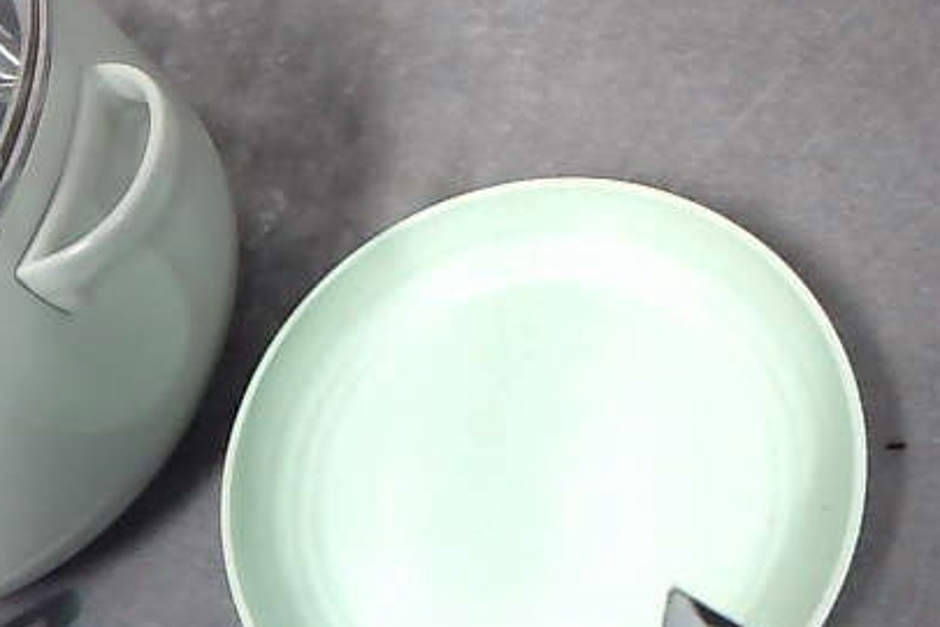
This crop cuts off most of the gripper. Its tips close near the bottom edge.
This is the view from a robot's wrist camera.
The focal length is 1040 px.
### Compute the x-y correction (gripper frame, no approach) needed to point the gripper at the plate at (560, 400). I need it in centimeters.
6 cm to the right and 5 cm down

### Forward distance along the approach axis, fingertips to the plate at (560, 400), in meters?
approximately 0.21 m

